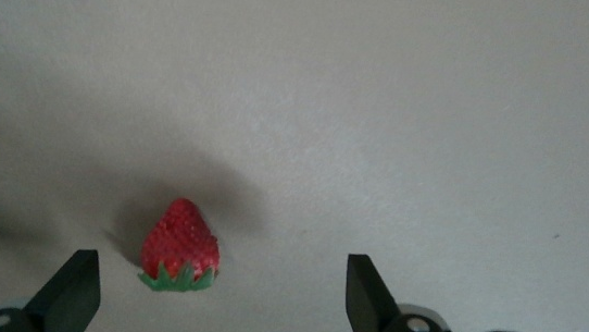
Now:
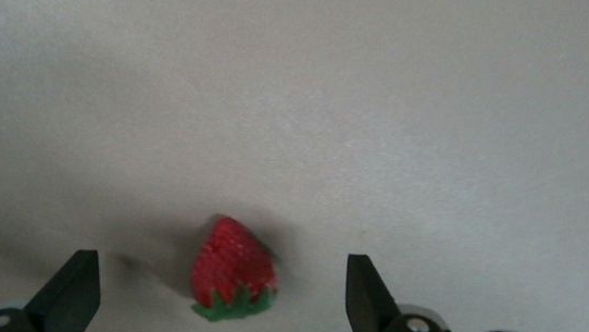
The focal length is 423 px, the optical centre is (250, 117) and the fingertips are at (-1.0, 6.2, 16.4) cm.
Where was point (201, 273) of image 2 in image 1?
[153, 247]
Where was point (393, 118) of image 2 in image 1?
[352, 134]
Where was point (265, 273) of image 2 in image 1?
[212, 256]
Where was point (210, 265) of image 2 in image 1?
[162, 240]
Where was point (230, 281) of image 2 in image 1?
[179, 258]
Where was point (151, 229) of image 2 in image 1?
[113, 198]
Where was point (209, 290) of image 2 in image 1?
[158, 263]
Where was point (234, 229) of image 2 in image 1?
[189, 210]
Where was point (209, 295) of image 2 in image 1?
[157, 268]
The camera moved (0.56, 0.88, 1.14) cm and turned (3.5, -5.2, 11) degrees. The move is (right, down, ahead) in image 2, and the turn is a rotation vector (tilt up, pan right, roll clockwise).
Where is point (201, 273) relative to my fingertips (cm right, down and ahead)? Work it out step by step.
Match in image 1: (153, 247)
Lens distortion: small
Without the rotation = (153, 247) rotated by (-3.5, 5.2, -11) degrees = (220, 286)
Parallax in x = 220 − 201 = 19 px
Pixels from centre = 220 − 250 = -30 px
Depth = (focal length × move right − pixels from centre × move ahead) / parallax = (423 × 0.56 − (-30) × 1.14) / 19 = (236.88 − (-34.2)) / 19 = 271.08 / 19 = 14.3 cm
Right of the camera = (x − centre x) × depth / focal length = (201 − 250) × 14.3 / 423 = -1.7 cm
Down from the camera = (y − centre y) × depth / focal length = (273 − 117) × 14.3 / 423 = 5.3 cm
Offset = (right, down, depth) − fingertips = (-1.7, 5.3, 14.3) − (-1.0, 6.2, 16.4) = (-0.7, -0.9, -2.1) cm
Between the fingers? maybe
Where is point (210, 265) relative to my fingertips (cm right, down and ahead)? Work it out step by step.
Match in image 1: (162, 240)
Lens distortion: small
Without the rotation = (162, 240) rotated by (-3.5, 5.2, -11) degrees = (227, 278)
Parallax in x = 227 − 210 = 17 px
Pixels from centre = 227 − 250 = -23 px
Depth = (focal length × move right − pixels from centre × move ahead) / parallax = (423 × 0.56 − (-23) × 1.14) / 17 = (236.88 − (-26.22)) / 17 = 263.1 / 17 = 15.5 cm
Right of the camera = (x − centre x) × depth / focal length = (210 − 250) × 15.5 / 423 = -1.5 cm
Down from the camera = (y − centre y) × depth / focal length = (265 − 117) × 15.5 / 423 = 5.4 cm
Offset = (right, down, depth) − fingertips = (-1.5, 5.4, 15.5) − (-1.0, 6.2, 16.4) = (-0.5, -0.8, -0.9) cm
Between the fingers? yes
